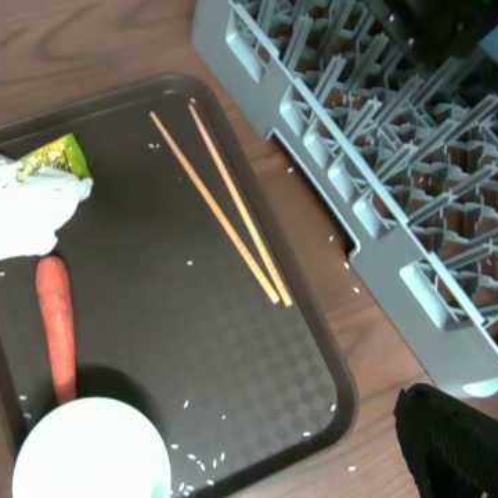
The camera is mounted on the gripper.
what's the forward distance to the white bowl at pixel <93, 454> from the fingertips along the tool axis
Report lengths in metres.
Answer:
0.185 metres
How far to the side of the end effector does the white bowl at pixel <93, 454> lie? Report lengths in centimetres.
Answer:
7.7 centimetres to the left
